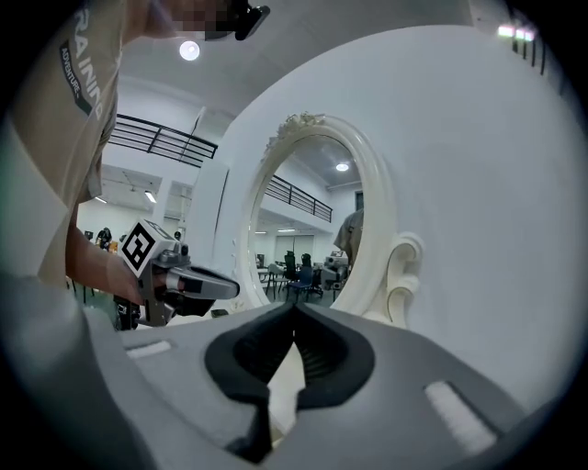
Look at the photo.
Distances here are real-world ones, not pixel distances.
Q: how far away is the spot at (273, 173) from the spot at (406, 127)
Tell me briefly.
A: Somewhere around 52.9 cm.
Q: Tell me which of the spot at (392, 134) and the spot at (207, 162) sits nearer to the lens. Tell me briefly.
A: That's the spot at (392, 134).
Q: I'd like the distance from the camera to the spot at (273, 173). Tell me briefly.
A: Close to 61.2 cm.
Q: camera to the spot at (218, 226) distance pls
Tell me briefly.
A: That's 119.7 cm.
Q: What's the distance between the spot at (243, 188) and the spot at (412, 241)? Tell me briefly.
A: Best guess: 96.1 cm.
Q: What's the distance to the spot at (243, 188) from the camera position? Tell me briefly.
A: Estimated at 90.7 cm.
